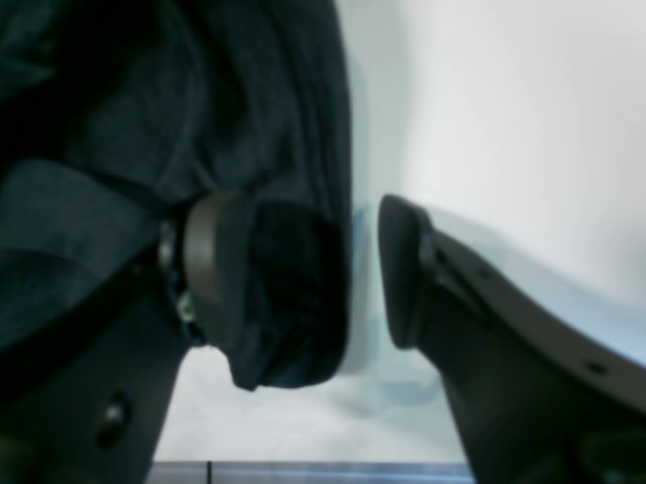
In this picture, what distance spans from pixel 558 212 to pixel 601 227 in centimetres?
1.8

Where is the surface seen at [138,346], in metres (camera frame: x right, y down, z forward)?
(-0.037, 0.021, 0.072)

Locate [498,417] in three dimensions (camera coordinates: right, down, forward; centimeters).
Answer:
(3.2, 3.2, 6.8)

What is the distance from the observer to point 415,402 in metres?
0.172

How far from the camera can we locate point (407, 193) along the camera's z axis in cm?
12.4

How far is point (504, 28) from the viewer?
0.102 m

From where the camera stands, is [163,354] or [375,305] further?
[375,305]

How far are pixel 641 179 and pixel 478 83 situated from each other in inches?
2.60

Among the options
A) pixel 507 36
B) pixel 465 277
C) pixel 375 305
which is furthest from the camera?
pixel 375 305

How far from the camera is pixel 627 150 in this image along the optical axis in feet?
0.389

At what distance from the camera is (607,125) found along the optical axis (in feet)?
0.376

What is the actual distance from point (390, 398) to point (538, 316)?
12.1 centimetres

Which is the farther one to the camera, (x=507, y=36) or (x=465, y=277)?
(x=507, y=36)

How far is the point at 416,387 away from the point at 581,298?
0.076 metres

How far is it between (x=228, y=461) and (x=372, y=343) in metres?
0.107

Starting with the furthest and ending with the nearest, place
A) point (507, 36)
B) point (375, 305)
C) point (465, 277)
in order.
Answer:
point (375, 305) → point (507, 36) → point (465, 277)

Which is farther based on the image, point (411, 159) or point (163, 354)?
point (411, 159)

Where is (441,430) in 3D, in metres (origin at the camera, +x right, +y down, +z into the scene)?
(0.058, 0.092, 0.182)

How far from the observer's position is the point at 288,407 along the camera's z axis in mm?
173

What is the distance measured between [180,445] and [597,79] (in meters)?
0.227

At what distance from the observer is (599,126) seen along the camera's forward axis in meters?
0.115

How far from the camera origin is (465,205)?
12.7 centimetres

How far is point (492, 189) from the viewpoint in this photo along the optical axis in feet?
0.407
